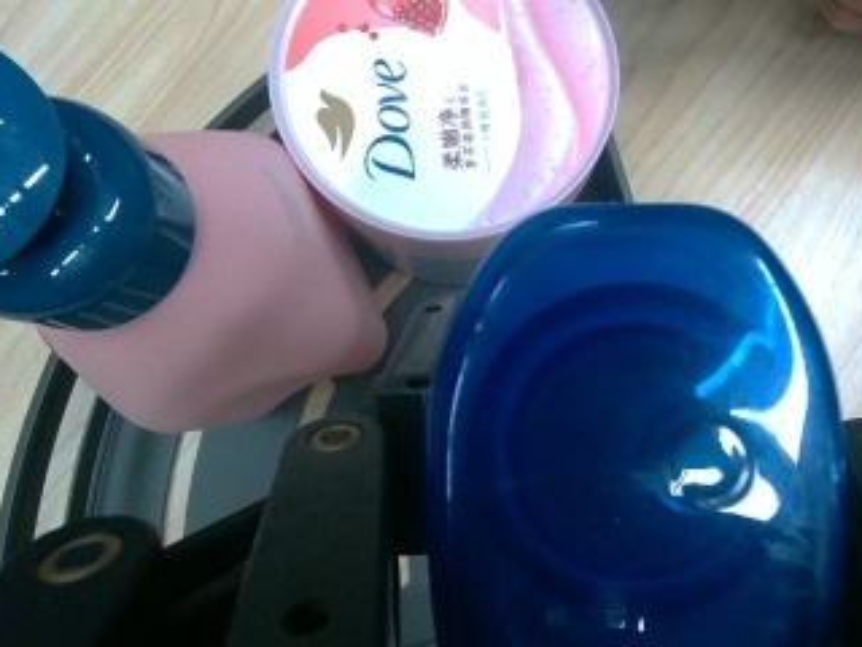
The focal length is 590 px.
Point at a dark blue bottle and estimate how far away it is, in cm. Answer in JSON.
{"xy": [634, 473], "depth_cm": 6.7}
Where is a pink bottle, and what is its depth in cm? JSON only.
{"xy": [171, 254], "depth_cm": 10.5}
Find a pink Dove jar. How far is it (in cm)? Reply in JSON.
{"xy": [445, 98], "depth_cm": 15.7}
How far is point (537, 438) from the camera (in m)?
0.07
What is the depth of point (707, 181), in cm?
23.6
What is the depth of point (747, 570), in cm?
6.5
